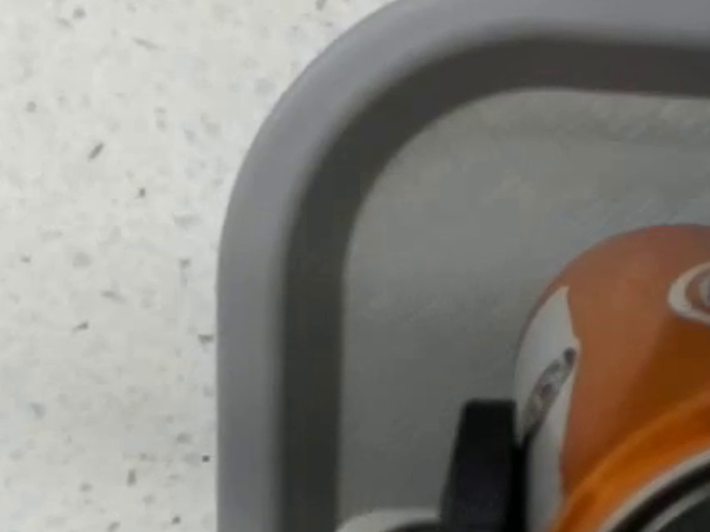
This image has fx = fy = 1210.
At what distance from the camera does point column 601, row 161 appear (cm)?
Estimated at 21.8 cm.
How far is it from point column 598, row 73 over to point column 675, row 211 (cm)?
roughly 3.0 cm
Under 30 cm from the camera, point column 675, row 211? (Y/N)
Y
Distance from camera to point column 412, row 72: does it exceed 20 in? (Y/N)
N
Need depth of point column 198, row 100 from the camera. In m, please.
The depth is 0.226 m.
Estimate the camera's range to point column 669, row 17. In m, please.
The camera is 0.196 m from point column 669, row 17.
